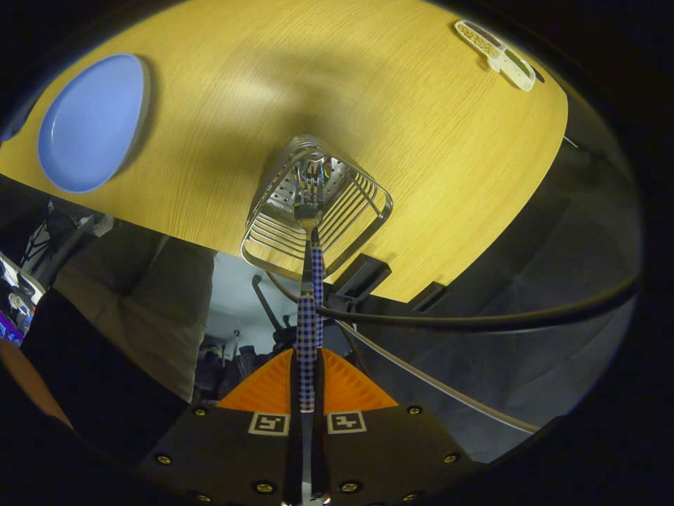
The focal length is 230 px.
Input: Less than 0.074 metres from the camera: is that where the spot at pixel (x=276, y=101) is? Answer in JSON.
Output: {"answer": false}
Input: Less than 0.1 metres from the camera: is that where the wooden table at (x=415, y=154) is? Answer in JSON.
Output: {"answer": false}
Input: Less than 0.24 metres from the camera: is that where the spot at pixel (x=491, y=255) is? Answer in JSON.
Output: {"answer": false}
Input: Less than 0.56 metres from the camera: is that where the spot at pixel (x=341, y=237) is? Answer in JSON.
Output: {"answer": true}
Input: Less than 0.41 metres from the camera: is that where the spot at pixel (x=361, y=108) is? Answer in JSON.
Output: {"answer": true}
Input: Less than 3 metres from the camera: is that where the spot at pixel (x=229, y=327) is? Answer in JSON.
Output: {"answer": true}
